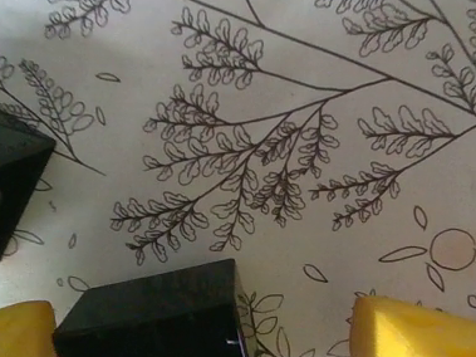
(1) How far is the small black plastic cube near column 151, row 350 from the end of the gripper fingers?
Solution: 1.5 centimeters.
